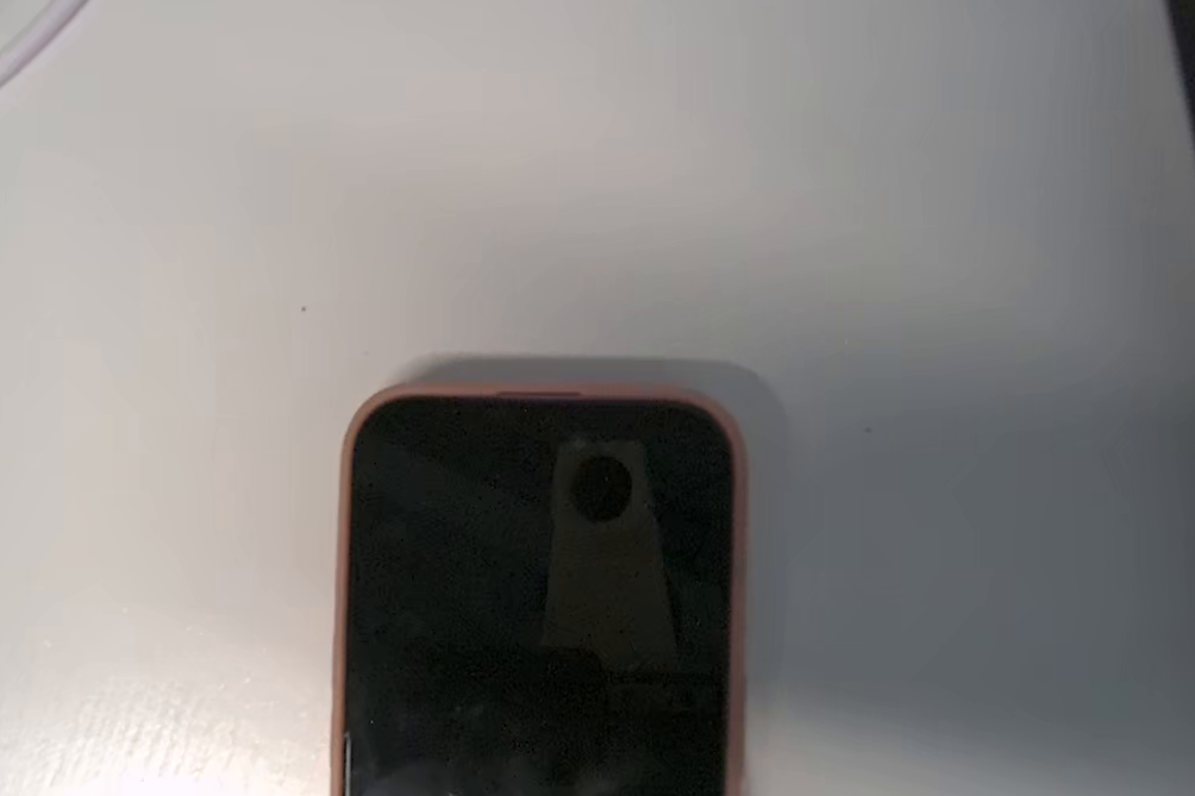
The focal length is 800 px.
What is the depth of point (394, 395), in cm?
15.3
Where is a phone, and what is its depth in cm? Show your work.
Location: (540, 550)
Opposite edges: (334, 771), (737, 782)
Span in the image = sqrt((737 - 334)^2 + (782 - 771)^2) = 403 px
Physical span ≈ 7.4 cm
Distance from the camera = focal length * physical span / span in the image = 800 * 7.4 / 403 = 14.7 cm
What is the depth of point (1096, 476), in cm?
14.7
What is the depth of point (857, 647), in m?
0.151
